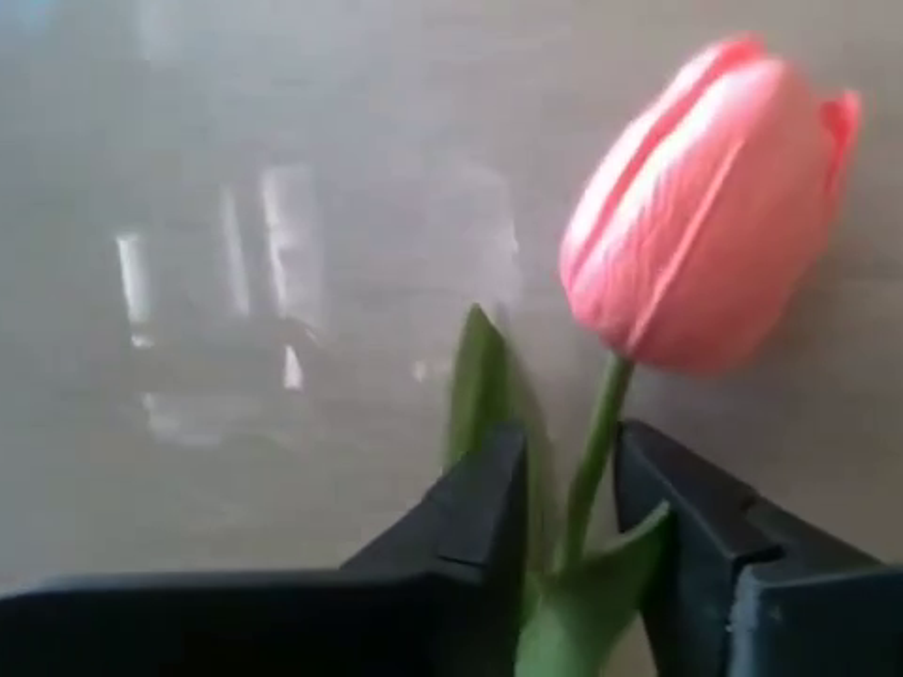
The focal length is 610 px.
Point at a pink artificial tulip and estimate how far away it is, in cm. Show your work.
Pixel: (697, 234)
Opposite edges: (618, 350), (797, 74)
Apparent span = √((797 - 618)² + (350 - 74)²) = 329 px
Actual span ≈ 4.0 cm
Depth = focal length · actual span / apparent span = 610 · 4.0 / 329 = 7.4 cm
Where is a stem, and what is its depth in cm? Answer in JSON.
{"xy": [606, 416], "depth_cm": 10.0}
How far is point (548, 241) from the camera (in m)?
0.114
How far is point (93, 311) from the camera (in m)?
0.182
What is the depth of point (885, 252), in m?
0.090
